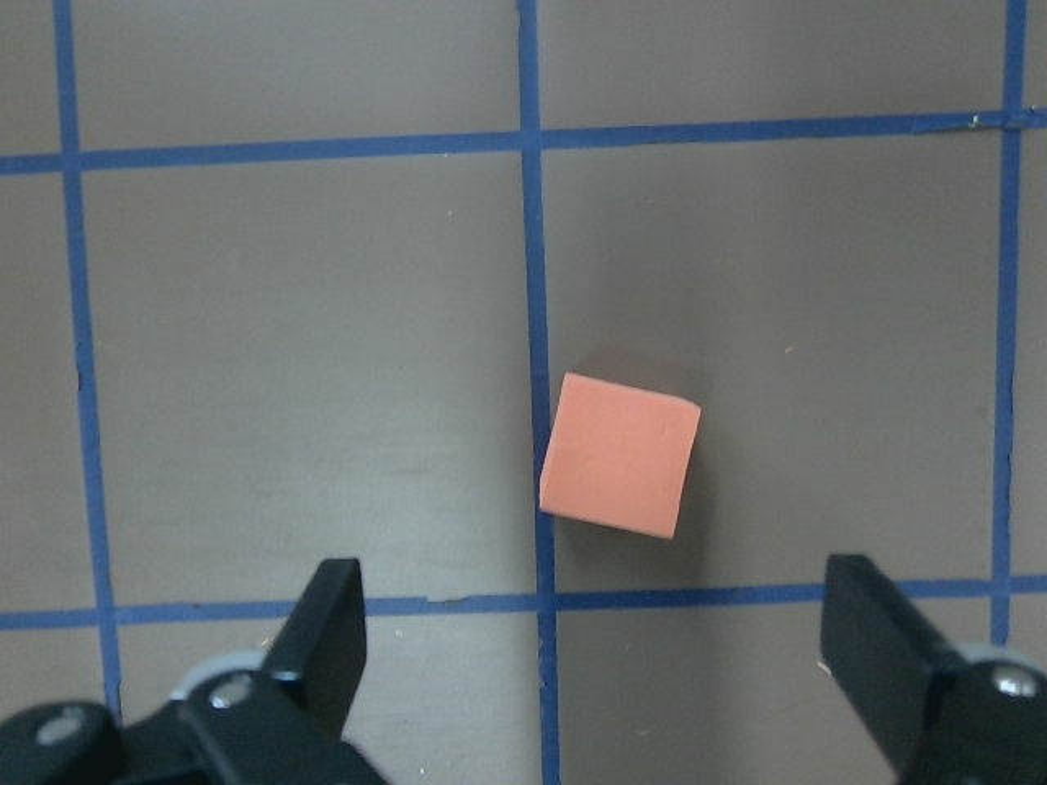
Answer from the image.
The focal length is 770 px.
Grasp planning: width of the orange block? (Unit: cm) Roughly is fine. Tell me briefly.
The orange block: about 6 cm.
